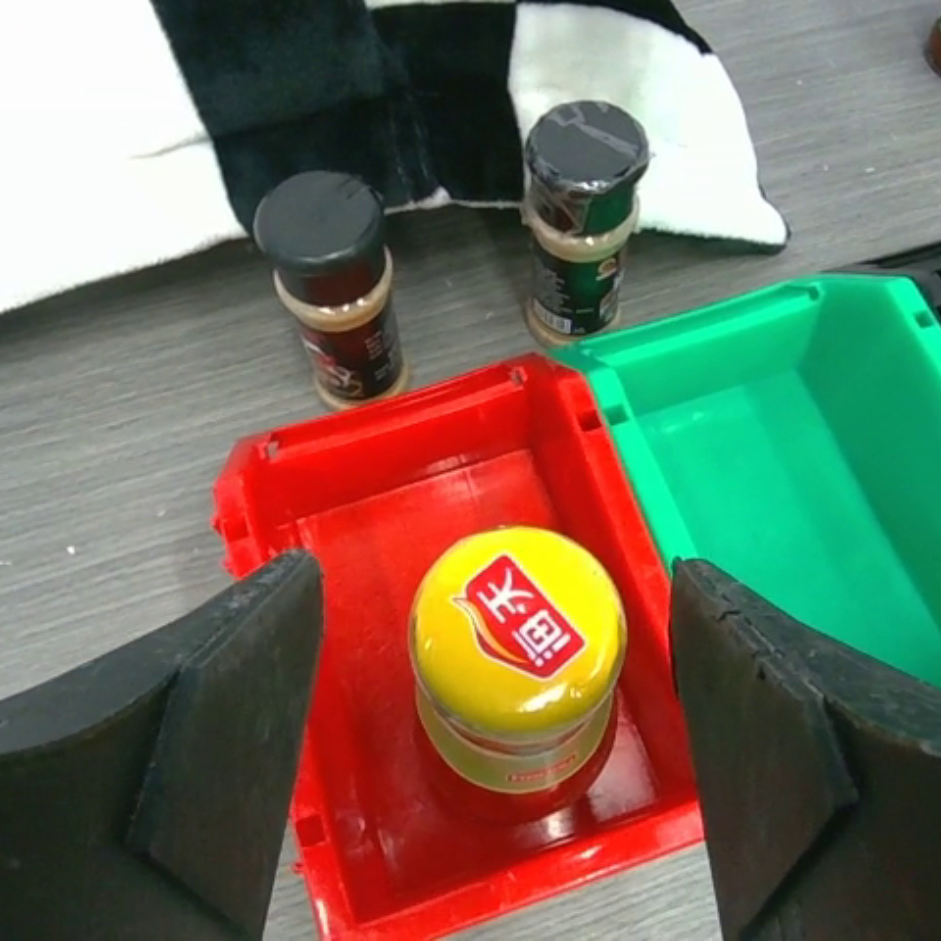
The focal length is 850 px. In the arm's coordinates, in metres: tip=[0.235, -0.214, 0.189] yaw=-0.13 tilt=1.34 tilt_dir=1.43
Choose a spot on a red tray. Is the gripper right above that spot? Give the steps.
Red tray: at (365, 485)
Where the gripper would land: (493, 577)
Offset right in the image ≈ -0.048 m
Offset up in the image ≈ 0.095 m
Image right, in the arm's axes = (cos(yaw), sin(yaw)) = (cos(-0.13), sin(-0.13)) = (0.992, -0.130)
Image up, in the arm's axes = (-sin(yaw), cos(yaw)) = (0.130, 0.992)
Move = offset right × image right + offset up × image up = -0.048 × (0.992, -0.130) + 0.095 × (0.130, 0.992) = (-0.035, 0.100) m
Goal = tip + move = (0.235, -0.214) + (-0.035, 0.100) = (0.200, -0.114) m
Length of the move = √((-0.035)² + 0.100²) = 0.106 m
Lined up (within 0.02 m)? 0.106 ≥ 0.02, so no
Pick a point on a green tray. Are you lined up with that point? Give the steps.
Green tray: at (828, 469)
Where the gripper would land: (493, 577)
Offset right in the image ≈ 0.138 m
Offset up in the image ≈ 0.107 m
Image right, in the arm's axes = (cos(yaw), sin(yaw)) = (cos(-0.13), sin(-0.13)) = (0.992, -0.130)
Image up, in the arm's axes = (-sin(yaw), cos(yaw)) = (0.130, 0.992)
Move = offset right × image right + offset up × image up = 0.138 × (0.992, -0.130) + 0.107 × (0.130, 0.992) = (0.151, 0.088) m
Goal = tip + move = (0.235, -0.214) + (0.151, 0.088) = (0.386, -0.126) m
Length of the move = √(0.151² + 0.088²) = 0.175 m
Lined up (within 0.02 m)? 0.175 ≥ 0.02, so no
